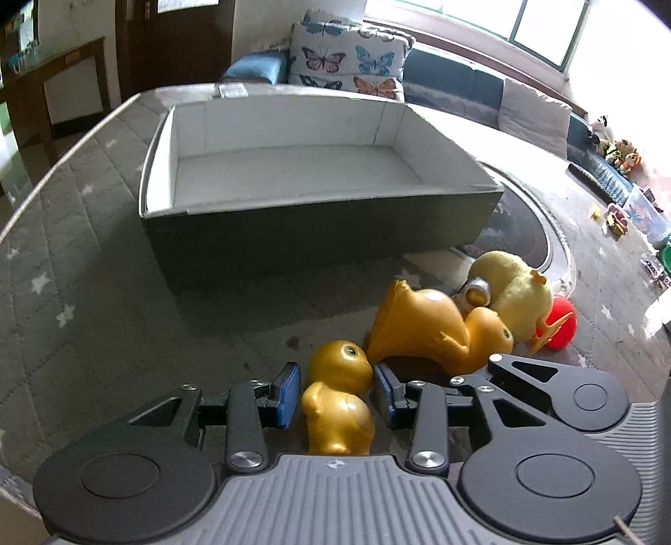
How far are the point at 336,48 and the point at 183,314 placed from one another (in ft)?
5.259

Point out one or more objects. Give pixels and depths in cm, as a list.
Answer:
- bigger yellow duck [436, 327]: 16.5 cm
- small silver-and-gold toy [476, 294]: 20.2 cm
- grey box [319, 227]: 19.2 cm
- red ball [565, 333]: 22.2 cm
- small yellow rubber duck [340, 403]: 13.5 cm
- plush chick [516, 294]: 19.9 cm

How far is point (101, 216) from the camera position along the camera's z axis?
0.755 feet

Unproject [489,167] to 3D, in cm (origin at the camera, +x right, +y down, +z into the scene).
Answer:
(24.3, -20.4, 42.8)

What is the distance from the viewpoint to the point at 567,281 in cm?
29.5

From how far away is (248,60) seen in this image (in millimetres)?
1055

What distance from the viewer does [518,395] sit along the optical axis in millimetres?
136

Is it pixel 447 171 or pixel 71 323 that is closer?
pixel 71 323

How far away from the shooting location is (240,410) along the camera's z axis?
8.1 cm

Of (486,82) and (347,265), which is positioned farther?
(486,82)

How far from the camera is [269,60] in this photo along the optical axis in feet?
3.507

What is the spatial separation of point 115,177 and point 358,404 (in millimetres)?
347

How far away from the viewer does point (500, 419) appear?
2.81 inches

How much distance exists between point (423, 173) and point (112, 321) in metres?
0.337

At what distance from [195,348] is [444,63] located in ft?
6.661

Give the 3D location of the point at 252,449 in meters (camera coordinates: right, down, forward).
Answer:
(-0.020, 0.037, 0.066)

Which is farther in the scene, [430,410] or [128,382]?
[128,382]

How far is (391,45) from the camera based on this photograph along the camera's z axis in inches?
47.54
